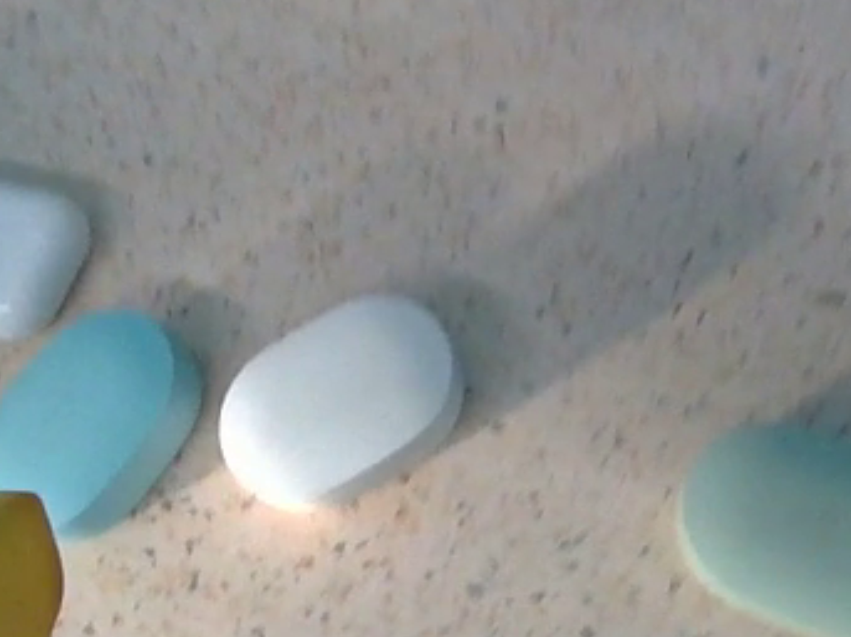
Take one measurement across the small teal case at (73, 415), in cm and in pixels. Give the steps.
Actual size ≈ 4.3 cm
Opposite edges: (21, 373), (155, 480)
Size in pixels = sqrt((155 - 21)^2 + (480 - 373)^2) = 171 px
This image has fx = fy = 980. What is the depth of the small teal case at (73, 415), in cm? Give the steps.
Depth = focal length * actual size / size in pixels = 980 * 4.3 / 171 = 24.6 cm
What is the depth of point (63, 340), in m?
0.245
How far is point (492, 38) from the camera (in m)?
0.304
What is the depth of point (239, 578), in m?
0.237
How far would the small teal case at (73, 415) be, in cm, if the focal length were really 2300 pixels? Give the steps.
Depth = focal length * actual size / size in pixels = 2300 * 4.3 / 171 = 57.8 cm
